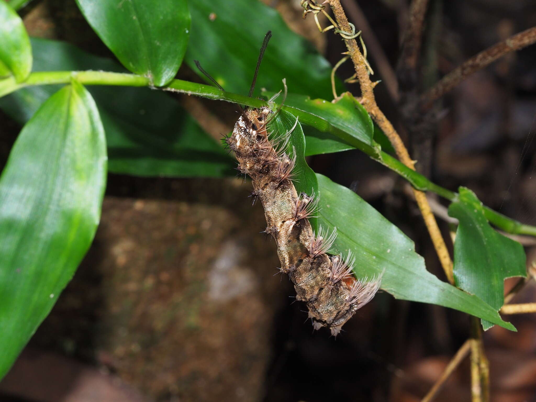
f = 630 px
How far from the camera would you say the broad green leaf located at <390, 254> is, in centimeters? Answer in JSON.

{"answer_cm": 12.6}

